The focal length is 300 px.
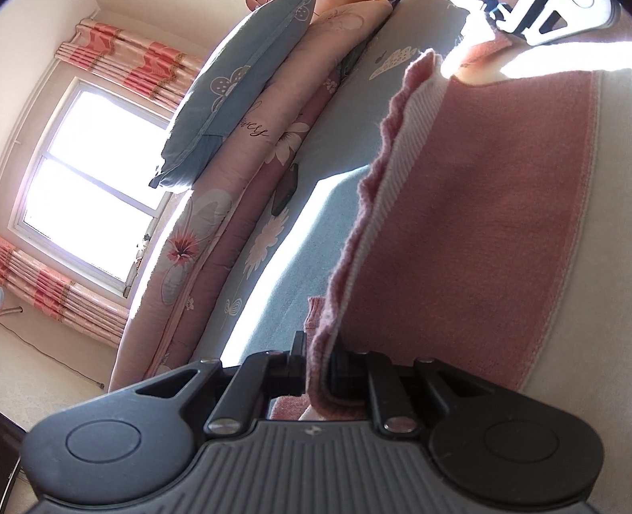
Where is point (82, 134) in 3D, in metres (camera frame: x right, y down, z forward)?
(-1.904, -1.033, 1.729)

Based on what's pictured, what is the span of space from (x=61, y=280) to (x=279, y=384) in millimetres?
2524

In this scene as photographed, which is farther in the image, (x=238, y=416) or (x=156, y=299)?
(x=156, y=299)

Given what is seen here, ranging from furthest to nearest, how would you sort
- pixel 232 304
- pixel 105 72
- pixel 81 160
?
pixel 81 160 → pixel 105 72 → pixel 232 304

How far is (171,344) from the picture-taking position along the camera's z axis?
694 millimetres

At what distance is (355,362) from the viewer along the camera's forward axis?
0.321 feet

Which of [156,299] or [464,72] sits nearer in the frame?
[464,72]

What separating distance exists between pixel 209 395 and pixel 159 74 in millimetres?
2422

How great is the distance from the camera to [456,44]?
0.847 feet

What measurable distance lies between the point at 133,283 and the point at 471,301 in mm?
2478

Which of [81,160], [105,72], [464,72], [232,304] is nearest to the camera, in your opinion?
[464,72]

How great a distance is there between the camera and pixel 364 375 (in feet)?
0.294

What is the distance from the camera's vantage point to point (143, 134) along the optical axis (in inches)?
76.95

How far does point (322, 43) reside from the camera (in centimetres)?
63.9

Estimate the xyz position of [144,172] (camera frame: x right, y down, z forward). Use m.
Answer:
(-1.363, -0.686, 2.033)

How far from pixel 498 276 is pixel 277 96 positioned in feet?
2.232

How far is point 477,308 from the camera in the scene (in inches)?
4.33

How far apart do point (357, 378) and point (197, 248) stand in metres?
0.643

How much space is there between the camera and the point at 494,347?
9.8 cm

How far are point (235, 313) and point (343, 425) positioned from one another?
454 mm

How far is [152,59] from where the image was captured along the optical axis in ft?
5.356

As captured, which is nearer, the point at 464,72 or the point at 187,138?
the point at 464,72

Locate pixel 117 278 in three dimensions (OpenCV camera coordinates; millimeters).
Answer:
(-1619, 162, 2052)
